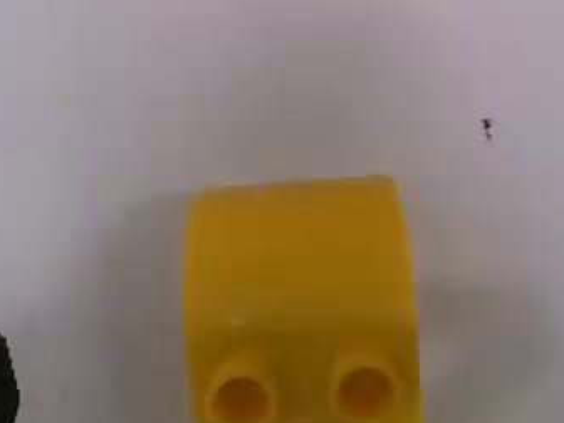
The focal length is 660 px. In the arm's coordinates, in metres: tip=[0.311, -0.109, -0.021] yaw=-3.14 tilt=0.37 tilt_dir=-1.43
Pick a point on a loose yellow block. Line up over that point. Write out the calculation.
Loose yellow block: pixel (302, 321)
Going straight down, the gripper lands at: (329, 365)
Offset right in the picture ≈ -0.003 m
Offset up in the picture ≈ 0.011 m
Picture right, in the arm's axes = (cos(yaw), sin(yaw)) = (cos(-3.14), sin(-3.14)) = (-1.000, -0.002)
Picture up, in the arm's axes = (-sin(yaw), cos(yaw)) = (0.002, -1.000)
Move = offset right · picture right + offset up · picture up = -0.003 · (-1.000, -0.002) + 0.011 · (0.002, -1.000) = (0.003, -0.011) m
Target = tip + move = (0.311, -0.109) + (0.003, -0.011) = (0.314, -0.120) m
Distance to move = √(0.003² + (-0.011)²) = 0.011 m
Lined up to begin with (within 0.02 m)? 0.011 < 0.02, so yes
